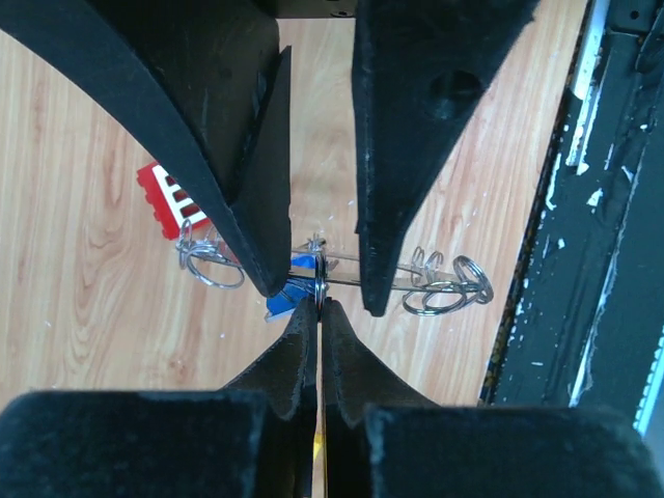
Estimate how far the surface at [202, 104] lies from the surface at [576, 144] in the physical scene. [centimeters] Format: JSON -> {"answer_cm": 36.1}
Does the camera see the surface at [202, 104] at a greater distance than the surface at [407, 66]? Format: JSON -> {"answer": true}
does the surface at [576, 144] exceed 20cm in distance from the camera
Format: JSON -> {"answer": true}
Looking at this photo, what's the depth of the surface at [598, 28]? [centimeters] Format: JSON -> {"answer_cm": 35.2}
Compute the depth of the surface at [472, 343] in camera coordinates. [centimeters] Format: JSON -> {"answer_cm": 39.1}
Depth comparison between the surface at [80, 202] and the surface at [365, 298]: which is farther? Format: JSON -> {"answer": "surface at [80, 202]"}
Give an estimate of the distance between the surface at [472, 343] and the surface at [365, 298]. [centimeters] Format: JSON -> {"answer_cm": 30.1}
